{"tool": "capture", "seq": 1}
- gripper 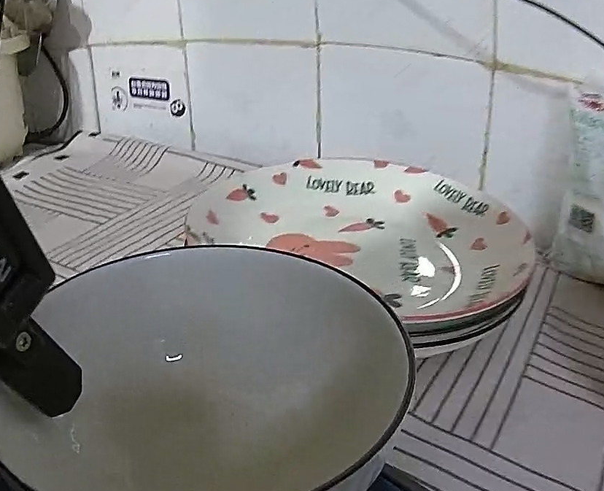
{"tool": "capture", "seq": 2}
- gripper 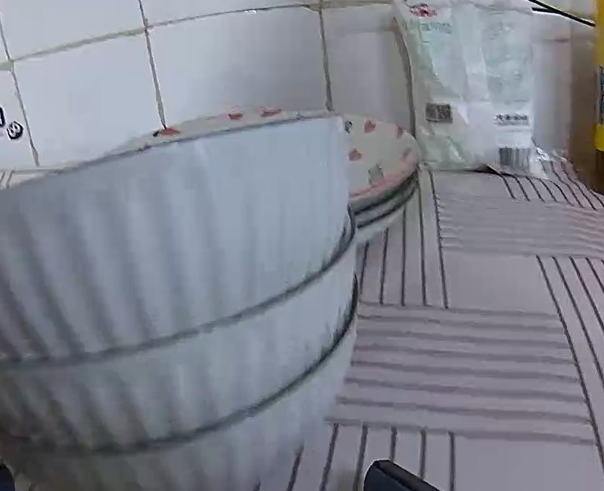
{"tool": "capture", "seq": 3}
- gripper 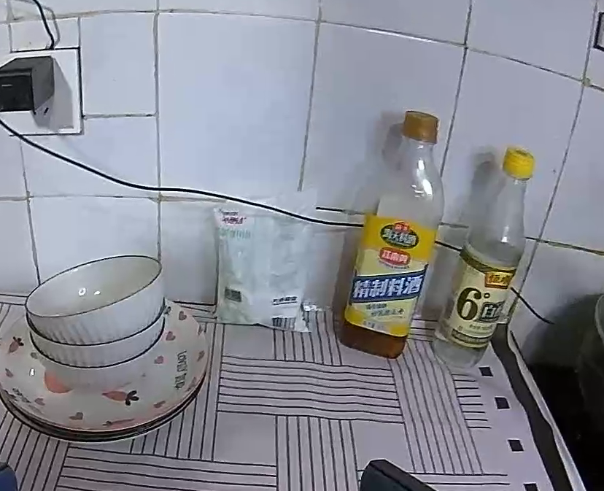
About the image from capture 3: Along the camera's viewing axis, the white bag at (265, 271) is 574 mm out.
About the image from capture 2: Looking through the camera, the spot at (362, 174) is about 334 mm away.
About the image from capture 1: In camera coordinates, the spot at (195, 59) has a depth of 530 mm.
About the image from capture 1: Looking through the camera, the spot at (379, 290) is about 294 mm away.
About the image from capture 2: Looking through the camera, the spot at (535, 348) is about 217 mm away.
